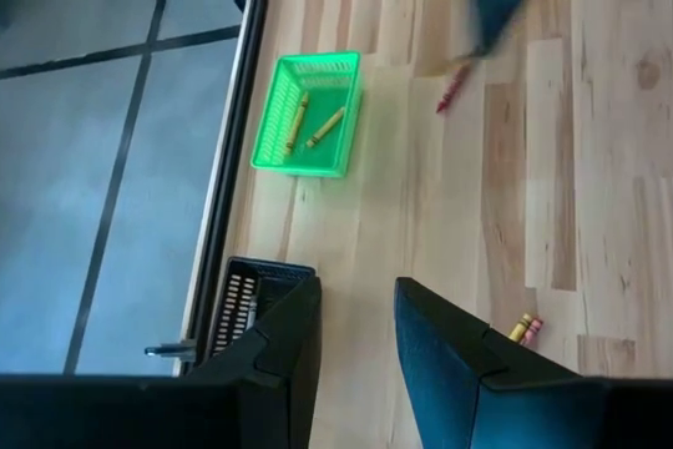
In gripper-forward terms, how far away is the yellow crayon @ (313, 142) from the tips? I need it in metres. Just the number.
0.428

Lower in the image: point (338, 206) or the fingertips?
the fingertips

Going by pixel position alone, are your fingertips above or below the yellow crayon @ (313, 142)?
below

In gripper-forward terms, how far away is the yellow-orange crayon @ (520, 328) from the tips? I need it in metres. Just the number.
0.231

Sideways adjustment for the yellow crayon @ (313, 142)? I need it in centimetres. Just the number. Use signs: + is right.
-2.7

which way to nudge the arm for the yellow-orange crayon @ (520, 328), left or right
right

